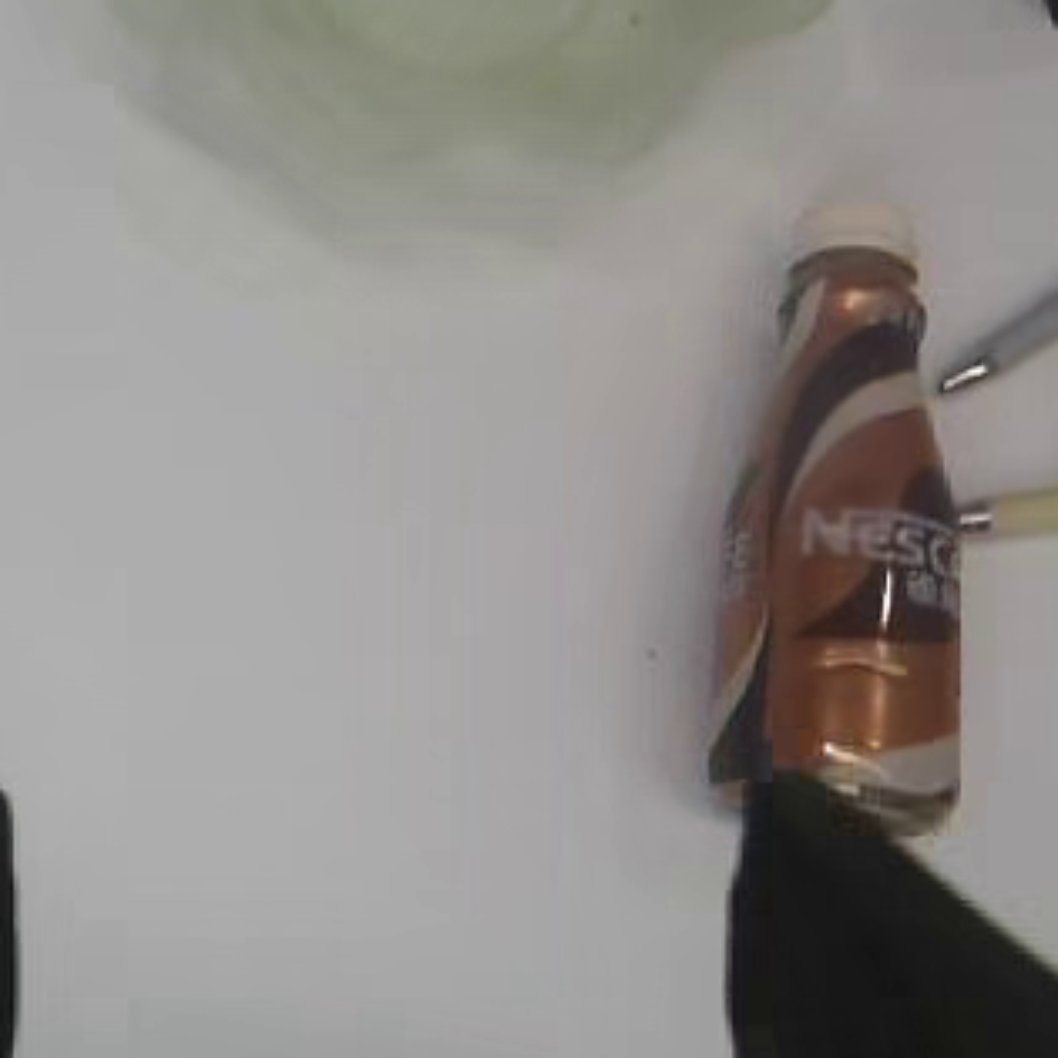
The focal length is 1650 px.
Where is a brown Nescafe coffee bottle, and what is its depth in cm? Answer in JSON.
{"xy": [838, 680], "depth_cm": 37.7}
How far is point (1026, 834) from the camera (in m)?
0.420
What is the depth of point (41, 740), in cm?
43.1
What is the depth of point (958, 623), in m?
0.395
